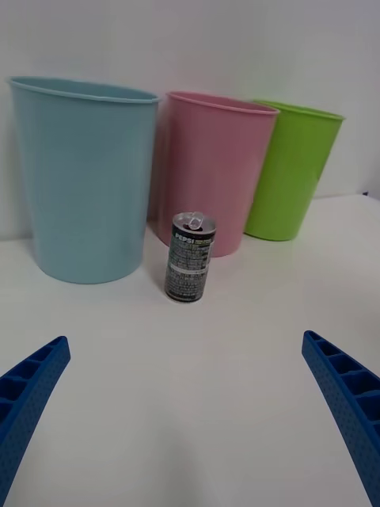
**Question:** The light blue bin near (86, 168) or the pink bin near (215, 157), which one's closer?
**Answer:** the light blue bin

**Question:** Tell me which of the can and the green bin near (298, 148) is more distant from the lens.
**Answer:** the green bin

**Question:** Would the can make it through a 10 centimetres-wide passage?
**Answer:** yep

